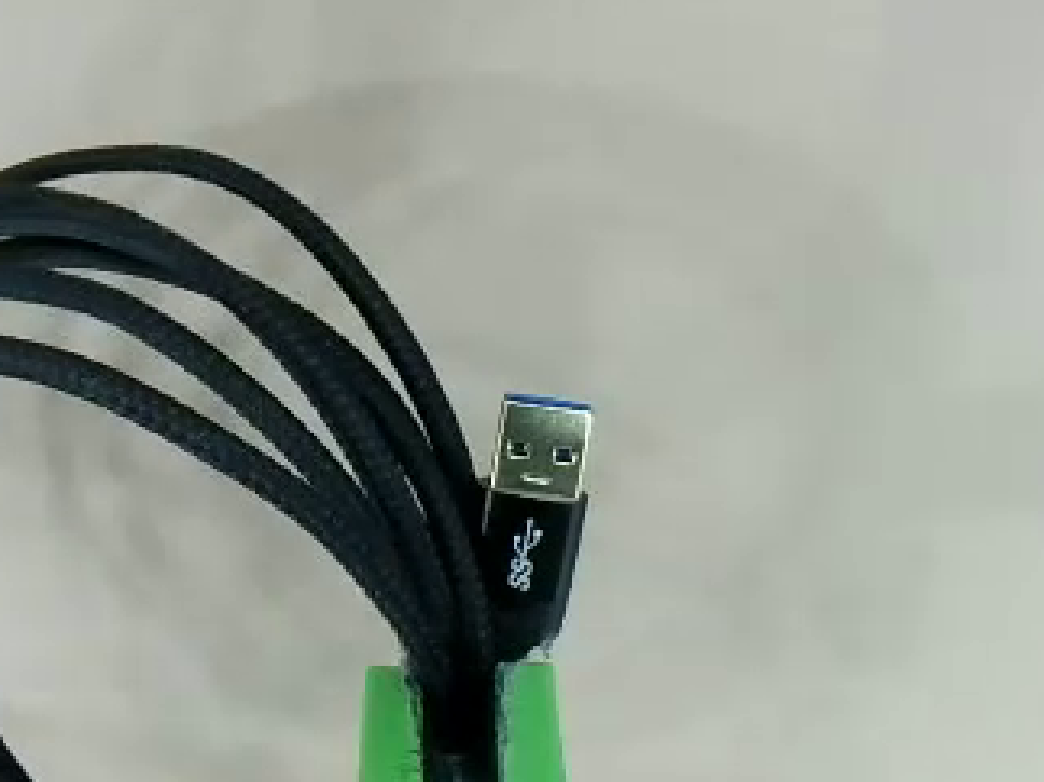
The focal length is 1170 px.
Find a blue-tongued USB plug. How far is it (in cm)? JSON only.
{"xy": [538, 502], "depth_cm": 15.3}
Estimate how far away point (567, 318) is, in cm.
22.8
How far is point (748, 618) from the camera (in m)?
0.250
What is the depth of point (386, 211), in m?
0.225
